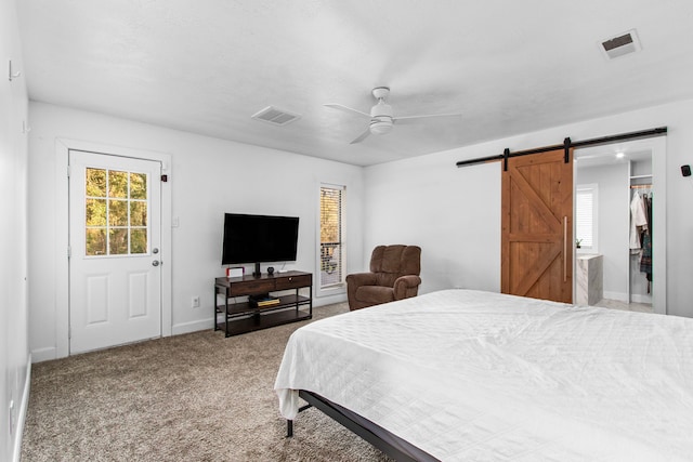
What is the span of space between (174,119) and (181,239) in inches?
56.3

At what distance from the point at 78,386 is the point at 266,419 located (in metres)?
1.71

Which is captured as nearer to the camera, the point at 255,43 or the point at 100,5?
the point at 100,5

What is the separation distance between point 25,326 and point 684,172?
5973mm

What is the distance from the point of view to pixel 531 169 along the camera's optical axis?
4340mm

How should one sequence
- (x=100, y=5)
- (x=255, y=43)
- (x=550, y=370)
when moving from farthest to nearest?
(x=255, y=43)
(x=100, y=5)
(x=550, y=370)

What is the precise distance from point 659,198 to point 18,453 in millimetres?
5395

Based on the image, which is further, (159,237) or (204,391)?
(159,237)

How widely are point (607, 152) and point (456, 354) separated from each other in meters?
3.47

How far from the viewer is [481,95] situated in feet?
10.5

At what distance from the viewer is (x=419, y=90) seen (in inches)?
119

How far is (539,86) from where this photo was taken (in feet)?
9.77

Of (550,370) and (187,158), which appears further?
(187,158)

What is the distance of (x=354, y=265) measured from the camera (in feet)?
21.2

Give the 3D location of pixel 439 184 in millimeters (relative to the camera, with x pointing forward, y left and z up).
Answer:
(5375, -1426, 717)

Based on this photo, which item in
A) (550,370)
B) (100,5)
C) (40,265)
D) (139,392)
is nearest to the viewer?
(550,370)

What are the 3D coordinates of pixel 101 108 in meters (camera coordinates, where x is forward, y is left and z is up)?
(3.56, 2.50, 1.25)

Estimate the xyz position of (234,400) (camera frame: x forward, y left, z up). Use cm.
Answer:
(262, 84, -128)

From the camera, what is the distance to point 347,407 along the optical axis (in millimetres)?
1710

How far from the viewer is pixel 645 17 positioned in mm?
2023

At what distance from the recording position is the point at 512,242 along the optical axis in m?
4.52

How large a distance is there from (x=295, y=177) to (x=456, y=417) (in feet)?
15.2

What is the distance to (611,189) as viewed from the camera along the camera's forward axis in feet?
19.7
